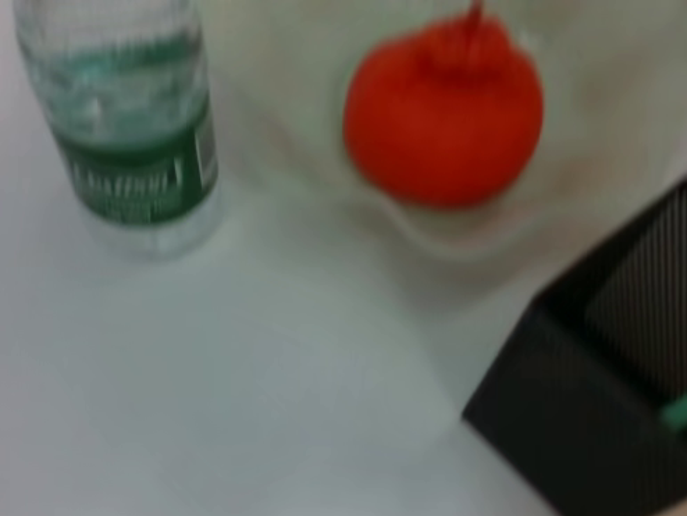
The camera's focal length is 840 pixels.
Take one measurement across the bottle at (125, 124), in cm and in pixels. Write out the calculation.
Real span ≈ 5.5 cm
Edge pixels: (53, 133), (210, 115)
Span in the image = √((210 − 53)² + (133 − 115)²) = 158 px
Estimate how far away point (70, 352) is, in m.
0.341
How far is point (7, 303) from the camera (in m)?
0.349
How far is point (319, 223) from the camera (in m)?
0.374
